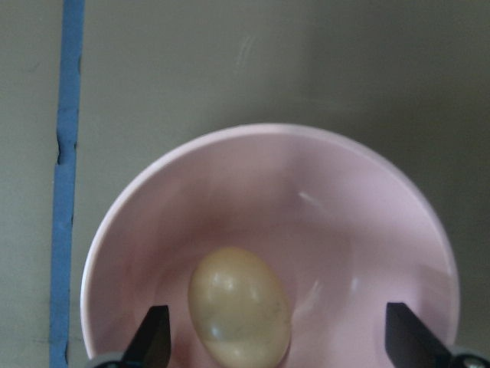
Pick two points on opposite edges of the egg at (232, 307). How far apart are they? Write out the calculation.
True size ≈ 4.5 cm
Opposite edges: (189, 307), (289, 307)
Size in the image = 289 - 189 = 100 px
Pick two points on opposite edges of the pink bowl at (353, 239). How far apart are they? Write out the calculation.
True size ≈ 12.5 cm
Opposite edges: (91, 246), (449, 246)
Size in the image = 449 - 91 = 358 px
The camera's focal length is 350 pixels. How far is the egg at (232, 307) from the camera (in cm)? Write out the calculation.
Depth = focal length × true size / size in the image = 350 × 4.5 / 100 = 15.8 cm
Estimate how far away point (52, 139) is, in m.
0.174
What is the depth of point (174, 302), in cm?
17.0
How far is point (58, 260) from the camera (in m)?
0.182
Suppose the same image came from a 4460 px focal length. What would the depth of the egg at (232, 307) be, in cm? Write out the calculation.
Depth = focal length × true size / size in the image = 4460 × 4.5 / 100 = 200.7 cm
